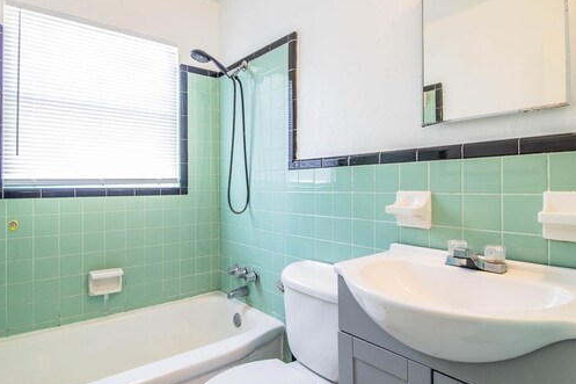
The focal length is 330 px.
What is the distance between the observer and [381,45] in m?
1.38

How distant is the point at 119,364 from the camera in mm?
1840

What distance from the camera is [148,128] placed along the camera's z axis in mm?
2092

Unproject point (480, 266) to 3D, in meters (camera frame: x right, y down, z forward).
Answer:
(0.57, 0.22, 1.03)

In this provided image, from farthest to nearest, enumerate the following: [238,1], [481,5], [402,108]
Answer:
[238,1]
[402,108]
[481,5]

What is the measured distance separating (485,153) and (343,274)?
1.97ft

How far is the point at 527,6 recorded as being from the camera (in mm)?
1032

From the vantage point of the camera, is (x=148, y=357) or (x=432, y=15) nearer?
(x=432, y=15)

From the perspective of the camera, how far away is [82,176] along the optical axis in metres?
1.84

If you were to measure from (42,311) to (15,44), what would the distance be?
4.74 feet

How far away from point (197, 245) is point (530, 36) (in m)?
2.02

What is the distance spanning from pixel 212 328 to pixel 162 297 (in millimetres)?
394

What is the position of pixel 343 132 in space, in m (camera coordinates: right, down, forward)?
(0.25, -0.27, 1.53)

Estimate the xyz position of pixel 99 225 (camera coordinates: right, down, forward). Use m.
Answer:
(-1.13, 0.20, 1.87)

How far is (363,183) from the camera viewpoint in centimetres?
143

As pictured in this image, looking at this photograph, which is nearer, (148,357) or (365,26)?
(365,26)

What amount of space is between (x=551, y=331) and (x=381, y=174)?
2.62 feet

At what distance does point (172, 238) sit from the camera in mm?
2149

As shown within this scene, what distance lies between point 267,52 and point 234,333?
174 cm

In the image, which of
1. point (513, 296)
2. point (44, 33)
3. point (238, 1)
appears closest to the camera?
point (513, 296)

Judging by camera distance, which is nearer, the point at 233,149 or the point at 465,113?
the point at 465,113

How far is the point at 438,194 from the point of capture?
1208 millimetres

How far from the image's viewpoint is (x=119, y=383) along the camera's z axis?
1.23 m
